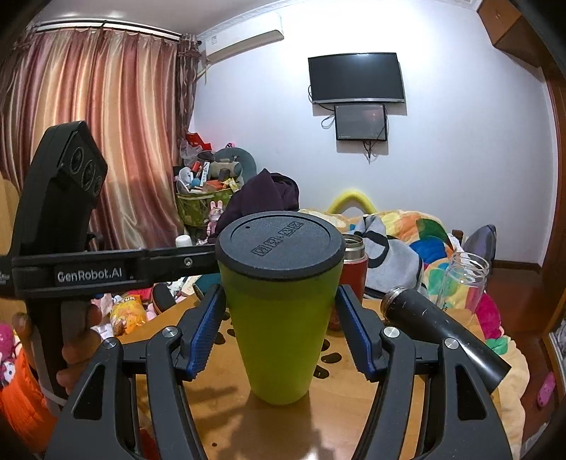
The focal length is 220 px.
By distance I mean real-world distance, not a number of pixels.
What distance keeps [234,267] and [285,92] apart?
2.016 m

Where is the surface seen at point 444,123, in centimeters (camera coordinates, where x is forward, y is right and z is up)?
(116.2, 129.8, 87.0)

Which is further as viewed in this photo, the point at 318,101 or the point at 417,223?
the point at 318,101

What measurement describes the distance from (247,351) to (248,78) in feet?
7.474

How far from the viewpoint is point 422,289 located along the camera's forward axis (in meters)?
0.486

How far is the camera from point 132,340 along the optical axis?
253mm

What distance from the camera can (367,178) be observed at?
1.624 meters

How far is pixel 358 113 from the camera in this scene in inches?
55.55

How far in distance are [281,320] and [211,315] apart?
1.25 inches

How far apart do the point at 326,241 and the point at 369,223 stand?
62.6 cm

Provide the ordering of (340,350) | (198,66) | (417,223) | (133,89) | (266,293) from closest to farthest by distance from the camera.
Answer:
(266,293), (340,350), (417,223), (133,89), (198,66)

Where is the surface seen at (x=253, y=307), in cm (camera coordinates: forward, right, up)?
(9.3, -1.1, -3.2)

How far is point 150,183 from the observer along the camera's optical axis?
1.667 metres

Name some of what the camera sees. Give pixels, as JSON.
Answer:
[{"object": "clear glass jar", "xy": [463, 283]}, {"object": "black bottle", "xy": [442, 336]}]

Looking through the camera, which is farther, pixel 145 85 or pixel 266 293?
pixel 145 85

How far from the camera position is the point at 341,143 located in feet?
5.308

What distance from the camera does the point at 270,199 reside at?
1051 millimetres

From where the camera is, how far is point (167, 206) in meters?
1.815
